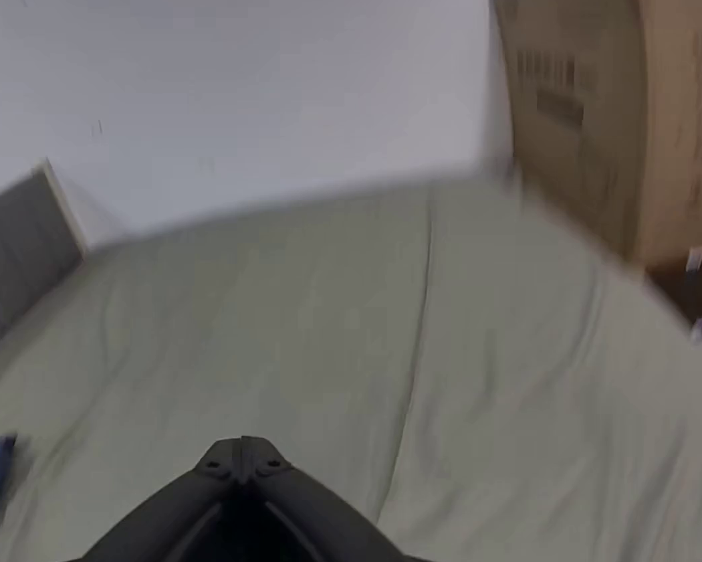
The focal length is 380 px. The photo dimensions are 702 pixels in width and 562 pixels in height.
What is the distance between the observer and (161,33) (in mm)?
844

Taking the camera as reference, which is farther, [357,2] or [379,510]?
[357,2]

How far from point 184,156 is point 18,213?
574 millimetres

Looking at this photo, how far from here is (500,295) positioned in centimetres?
60.8

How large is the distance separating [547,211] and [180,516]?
930 millimetres

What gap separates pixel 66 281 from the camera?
100.9 cm

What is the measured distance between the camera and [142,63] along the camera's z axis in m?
0.882

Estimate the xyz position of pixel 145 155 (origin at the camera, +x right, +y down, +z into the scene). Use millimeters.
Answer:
(-631, -411, 1036)

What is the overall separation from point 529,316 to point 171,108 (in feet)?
3.472

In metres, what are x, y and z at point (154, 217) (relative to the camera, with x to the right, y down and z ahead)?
(-0.654, -0.223, 1.145)

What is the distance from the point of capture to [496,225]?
0.807m

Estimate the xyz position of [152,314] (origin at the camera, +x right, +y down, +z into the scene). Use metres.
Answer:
(-0.422, 0.072, 0.731)

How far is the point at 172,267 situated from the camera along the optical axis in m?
0.917

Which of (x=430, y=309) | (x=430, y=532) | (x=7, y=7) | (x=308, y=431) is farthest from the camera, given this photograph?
(x=7, y=7)

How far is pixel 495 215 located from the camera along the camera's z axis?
2.793 feet

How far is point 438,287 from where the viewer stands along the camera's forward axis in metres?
0.655

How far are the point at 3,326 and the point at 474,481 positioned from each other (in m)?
1.157

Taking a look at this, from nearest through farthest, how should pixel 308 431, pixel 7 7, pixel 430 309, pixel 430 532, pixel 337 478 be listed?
pixel 430 532
pixel 337 478
pixel 308 431
pixel 430 309
pixel 7 7

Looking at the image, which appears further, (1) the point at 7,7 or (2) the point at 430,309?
(1) the point at 7,7

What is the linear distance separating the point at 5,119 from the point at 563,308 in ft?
5.632

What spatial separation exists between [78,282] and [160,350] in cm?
63.3

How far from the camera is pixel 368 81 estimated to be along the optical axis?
96.8 cm

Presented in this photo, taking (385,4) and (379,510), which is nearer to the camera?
(379,510)
